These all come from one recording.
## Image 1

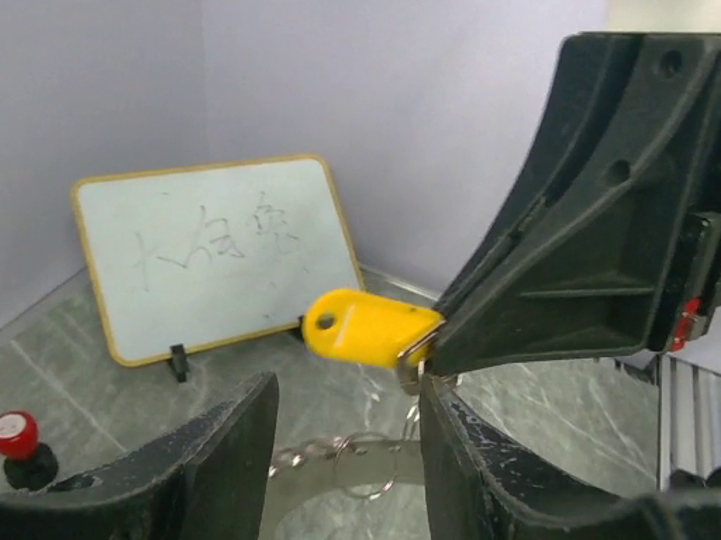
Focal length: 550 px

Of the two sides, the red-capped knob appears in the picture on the left.
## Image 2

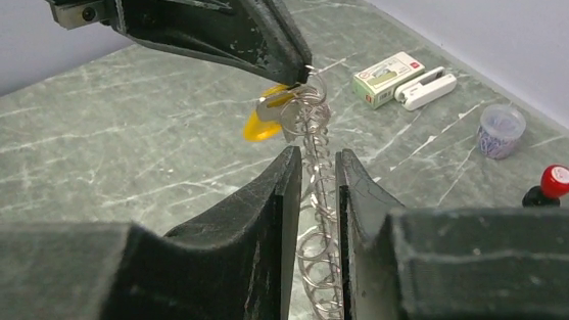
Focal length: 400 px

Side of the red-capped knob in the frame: right.
